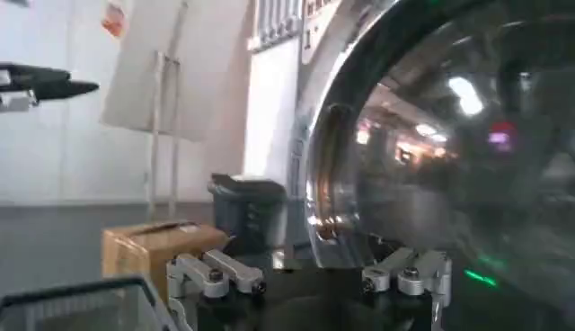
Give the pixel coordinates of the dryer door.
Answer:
(431, 135)

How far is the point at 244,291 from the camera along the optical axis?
0.133 metres
